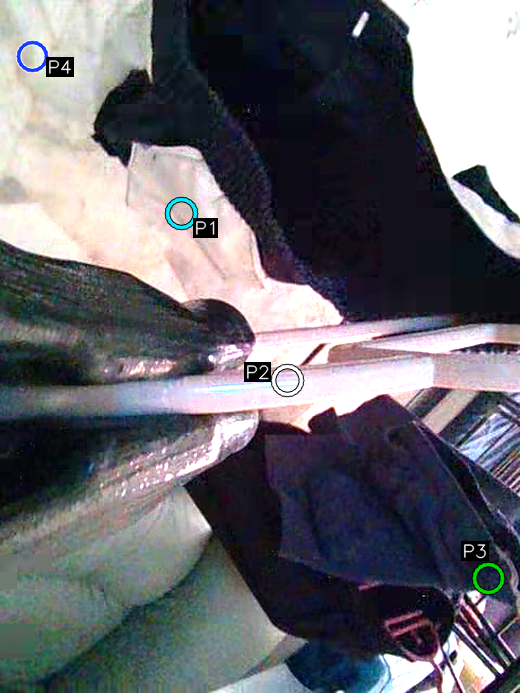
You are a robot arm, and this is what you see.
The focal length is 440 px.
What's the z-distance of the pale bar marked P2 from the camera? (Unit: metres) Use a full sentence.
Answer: The distance from the camera to the pale bar marked P2 is 0.079 m.
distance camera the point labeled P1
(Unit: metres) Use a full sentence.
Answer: Measured from the camera, the point labeled P1 is 0.815 m away.
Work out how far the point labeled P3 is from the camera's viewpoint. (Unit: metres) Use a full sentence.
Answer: The point labeled P3 lies at roughly 0.483 m from the camera.
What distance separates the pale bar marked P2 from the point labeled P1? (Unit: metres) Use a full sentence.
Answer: The segment joining the pale bar marked P2 and the point labeled P1 has a length of 0.793 m.
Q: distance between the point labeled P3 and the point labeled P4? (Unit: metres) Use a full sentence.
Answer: distance from the point labeled P3 to the point labeled P4 is roughly 0.899 m
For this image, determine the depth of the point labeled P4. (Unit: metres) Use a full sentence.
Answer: Measured from the camera, the point labeled P4 is 0.624 m away.
